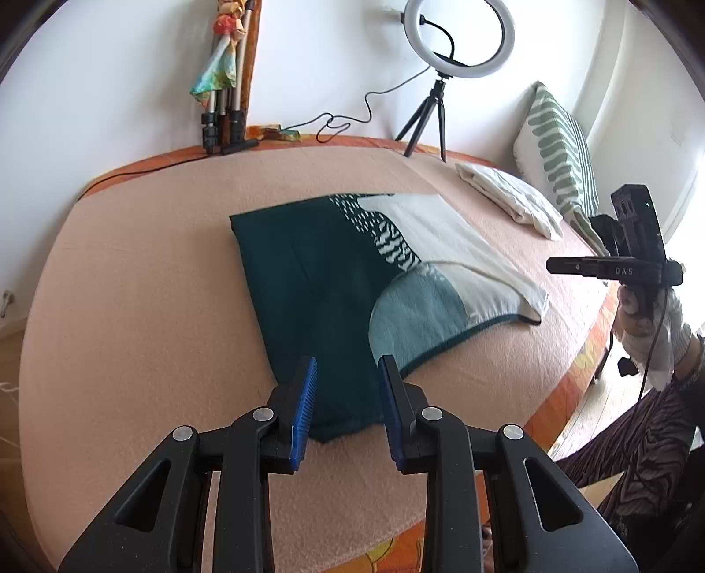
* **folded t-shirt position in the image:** (347,282)
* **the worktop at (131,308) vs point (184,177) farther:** point (184,177)
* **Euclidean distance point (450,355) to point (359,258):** 4.4 in
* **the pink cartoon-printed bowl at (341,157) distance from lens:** not in the image
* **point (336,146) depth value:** 18.9 in
